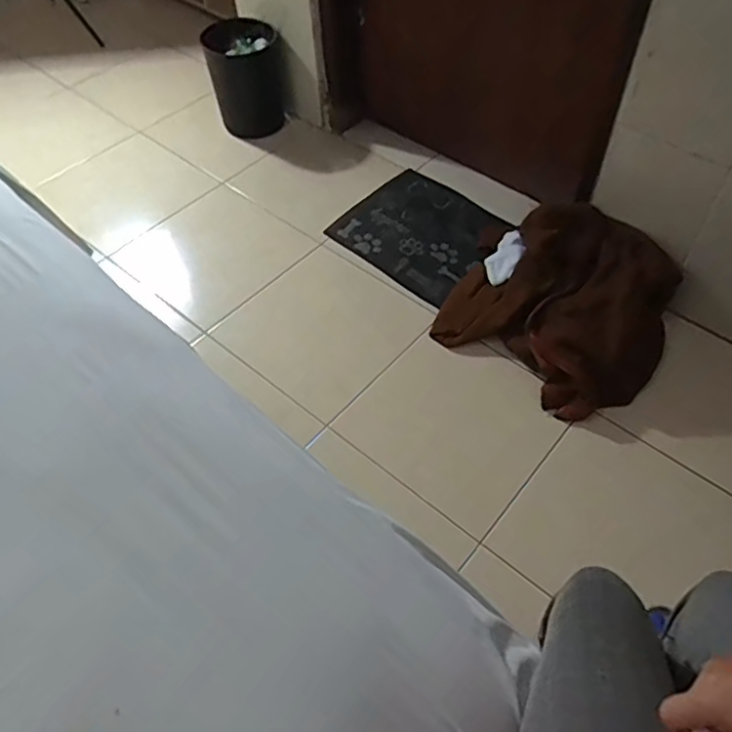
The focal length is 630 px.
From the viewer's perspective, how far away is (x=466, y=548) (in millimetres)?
1200

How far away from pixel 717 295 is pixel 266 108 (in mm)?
1301

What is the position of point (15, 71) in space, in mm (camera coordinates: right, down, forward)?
(-1140, -960, 2091)

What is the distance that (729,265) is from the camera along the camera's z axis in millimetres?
1323

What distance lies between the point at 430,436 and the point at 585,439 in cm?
31.7

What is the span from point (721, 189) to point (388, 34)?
3.130 ft

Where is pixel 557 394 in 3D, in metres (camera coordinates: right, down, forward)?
(0.403, 0.060, 1.307)

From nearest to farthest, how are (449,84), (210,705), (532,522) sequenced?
(210,705)
(532,522)
(449,84)

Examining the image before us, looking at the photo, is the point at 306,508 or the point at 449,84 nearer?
the point at 306,508

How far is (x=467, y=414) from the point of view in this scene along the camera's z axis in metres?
1.319

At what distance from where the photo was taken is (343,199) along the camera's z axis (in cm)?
180.4

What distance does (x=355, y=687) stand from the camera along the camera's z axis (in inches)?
21.98

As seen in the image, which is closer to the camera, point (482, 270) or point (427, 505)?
point (427, 505)

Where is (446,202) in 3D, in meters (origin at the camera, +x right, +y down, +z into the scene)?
(0.222, -0.448, 1.709)

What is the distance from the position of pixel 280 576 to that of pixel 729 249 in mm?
1191

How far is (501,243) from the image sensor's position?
147.2 cm

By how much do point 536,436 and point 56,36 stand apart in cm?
209.9

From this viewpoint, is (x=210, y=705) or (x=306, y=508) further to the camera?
(x=306, y=508)

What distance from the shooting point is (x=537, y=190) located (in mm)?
1715

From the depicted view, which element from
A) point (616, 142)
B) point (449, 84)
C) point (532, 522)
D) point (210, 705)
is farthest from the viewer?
point (449, 84)

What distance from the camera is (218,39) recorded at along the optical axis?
170.5 cm

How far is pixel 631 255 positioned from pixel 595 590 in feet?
3.060

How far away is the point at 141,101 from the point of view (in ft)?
7.354
